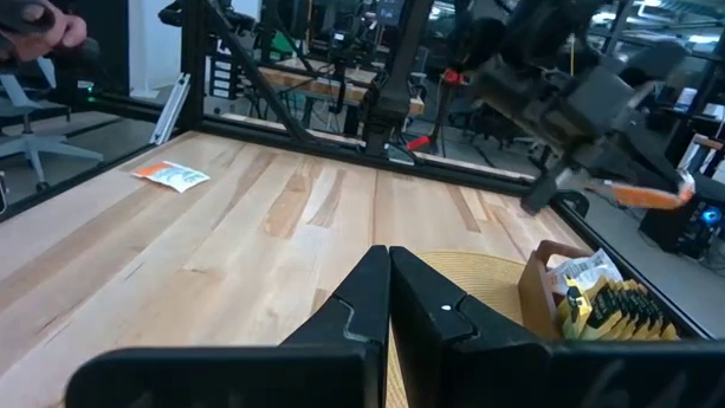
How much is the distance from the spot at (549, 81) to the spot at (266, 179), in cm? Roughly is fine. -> Around 40 cm
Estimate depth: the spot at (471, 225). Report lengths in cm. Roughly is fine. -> Around 57 cm
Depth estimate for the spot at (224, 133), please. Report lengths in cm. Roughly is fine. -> Around 72 cm
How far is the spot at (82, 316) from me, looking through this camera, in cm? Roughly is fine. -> Around 28 cm
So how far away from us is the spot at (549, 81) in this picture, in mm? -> Around 344 mm
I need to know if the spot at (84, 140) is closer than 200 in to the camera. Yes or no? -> Yes
